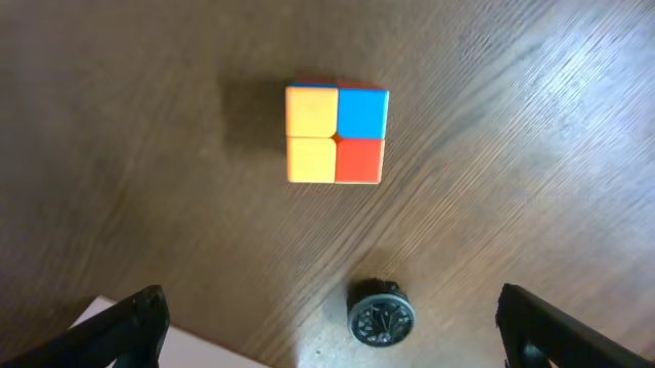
Pixel 88,270 sits 25.6 centimeters from the camera.
Of the pair pixel 436,43 and pixel 204,254, the one farther out is pixel 204,254.
From pixel 258,168 to pixel 603,208 it is 25.5 centimeters.
Seen from the camera, pixel 603,208 lies at a depth of 24.5 centimeters.
